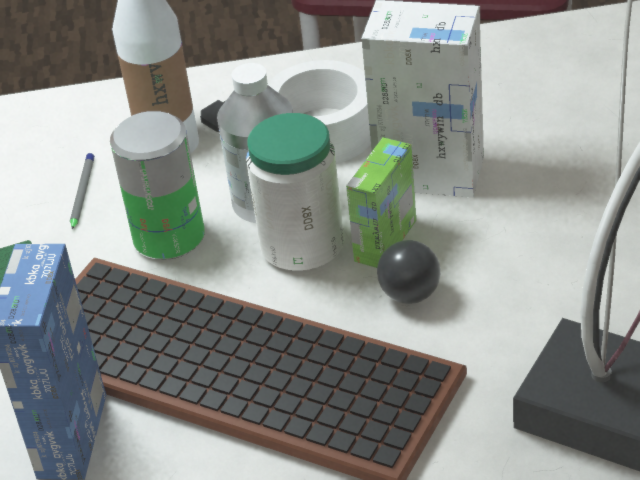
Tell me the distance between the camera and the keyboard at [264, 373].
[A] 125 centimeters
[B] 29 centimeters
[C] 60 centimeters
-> A
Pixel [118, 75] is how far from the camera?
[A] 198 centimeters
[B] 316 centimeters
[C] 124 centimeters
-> B
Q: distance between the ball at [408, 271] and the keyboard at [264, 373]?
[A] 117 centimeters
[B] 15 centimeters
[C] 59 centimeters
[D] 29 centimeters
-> B
